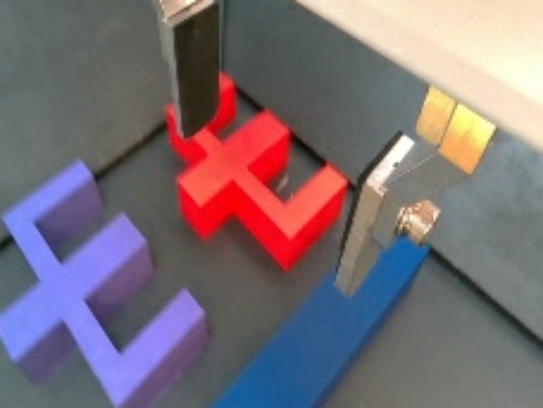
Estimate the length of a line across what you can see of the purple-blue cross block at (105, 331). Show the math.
True span ≈ 15.8 cm
Endpoints: (7, 212), (159, 396)
Span in pixels = √((159 - 7)² + (396 - 212)²) = 239 px
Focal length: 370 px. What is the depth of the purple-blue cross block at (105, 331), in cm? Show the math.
Distance = focal length · true span / span in pixels = 370 · 15.8 / 239 = 24.5 cm
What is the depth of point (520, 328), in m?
0.268
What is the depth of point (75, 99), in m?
0.321
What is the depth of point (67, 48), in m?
0.315
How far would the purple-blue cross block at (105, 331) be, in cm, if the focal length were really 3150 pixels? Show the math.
Distance = focal length · true span / span in pixels = 3150 · 15.8 / 239 = 208.2 cm
